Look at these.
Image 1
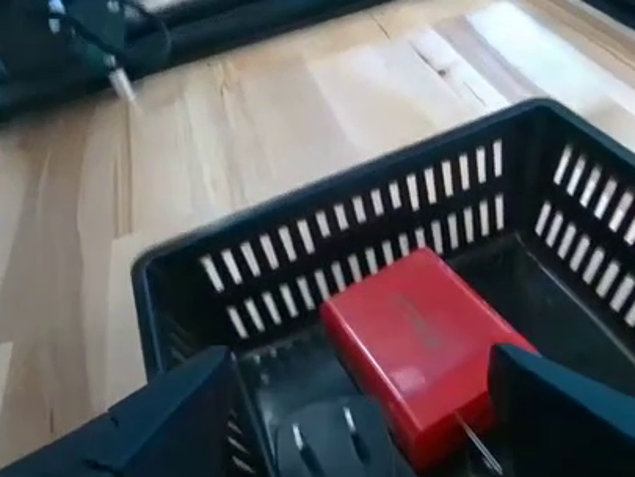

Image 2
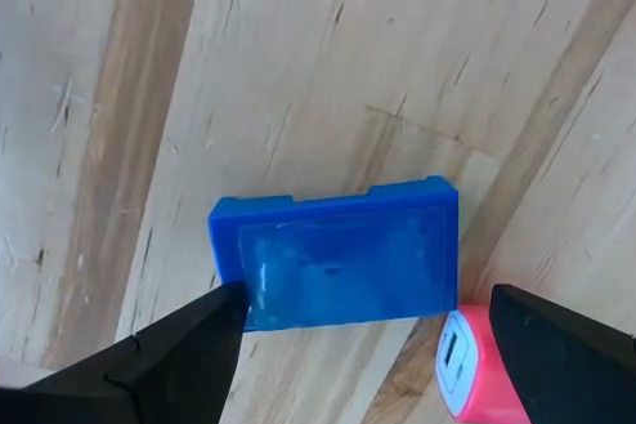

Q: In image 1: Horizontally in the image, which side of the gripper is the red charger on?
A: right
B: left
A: A
